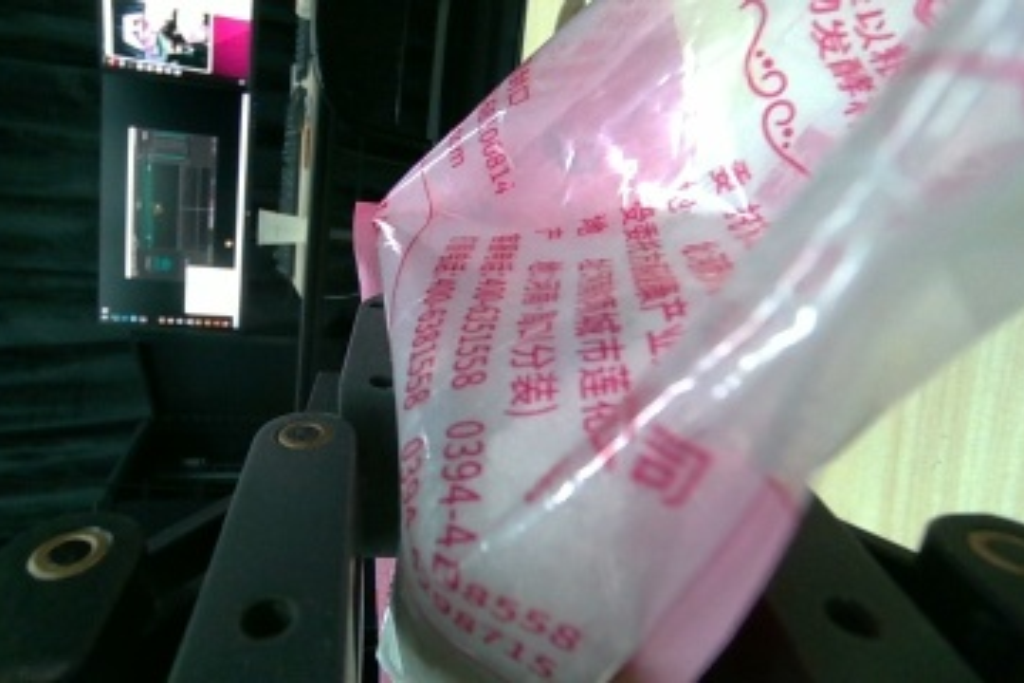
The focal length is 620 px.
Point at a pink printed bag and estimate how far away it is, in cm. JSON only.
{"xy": [627, 354], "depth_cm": 7.4}
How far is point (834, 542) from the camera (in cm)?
6.1
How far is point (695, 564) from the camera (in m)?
0.06
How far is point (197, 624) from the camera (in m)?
0.05
